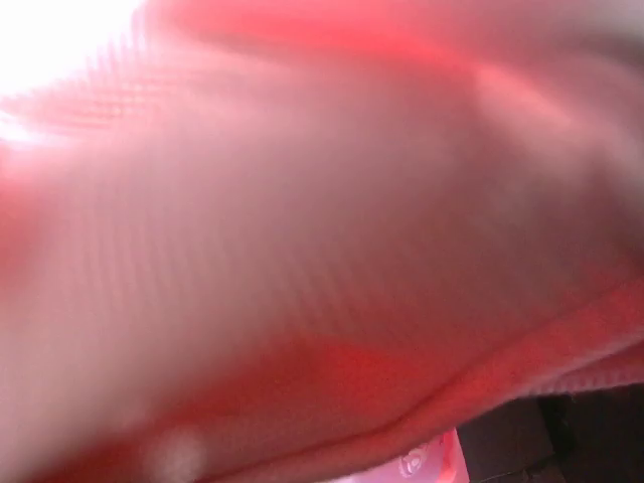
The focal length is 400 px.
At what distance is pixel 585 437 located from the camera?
59 mm

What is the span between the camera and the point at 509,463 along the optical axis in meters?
0.086
